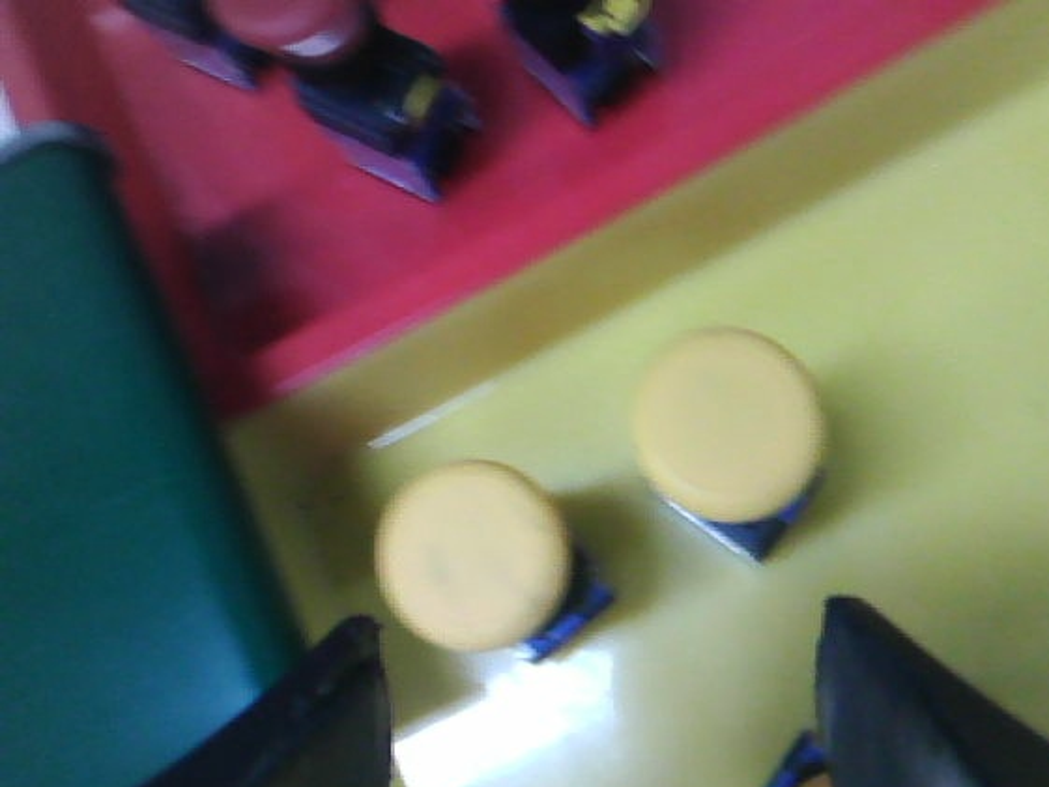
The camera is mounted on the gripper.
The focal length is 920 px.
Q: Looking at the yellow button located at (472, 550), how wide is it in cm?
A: 3.9 centimeters
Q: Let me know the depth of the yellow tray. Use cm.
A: 25.8 centimeters
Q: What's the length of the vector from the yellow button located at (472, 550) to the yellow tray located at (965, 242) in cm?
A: 16.6 centimeters
